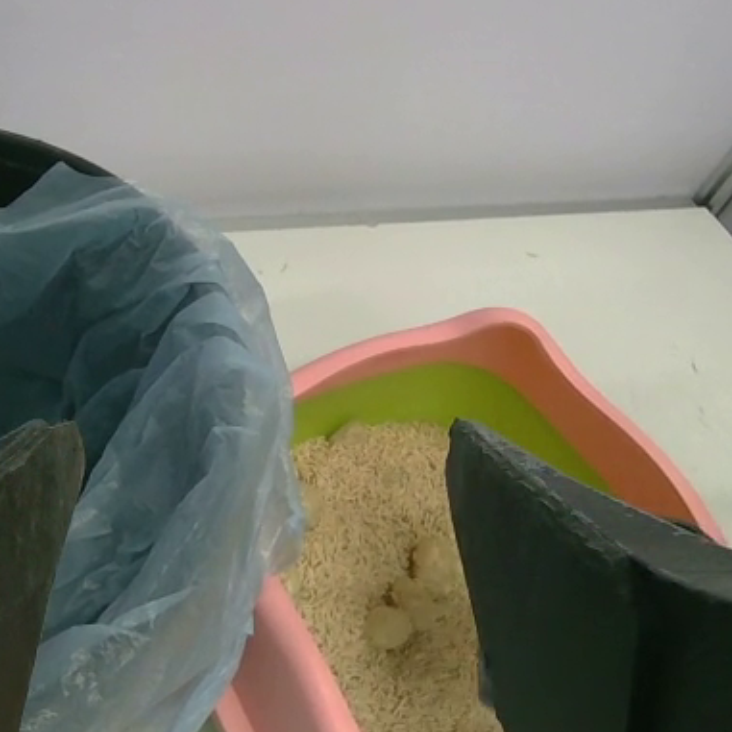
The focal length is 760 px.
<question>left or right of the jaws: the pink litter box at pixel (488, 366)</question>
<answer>right</answer>
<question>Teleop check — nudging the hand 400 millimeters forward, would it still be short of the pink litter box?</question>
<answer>nope</answer>
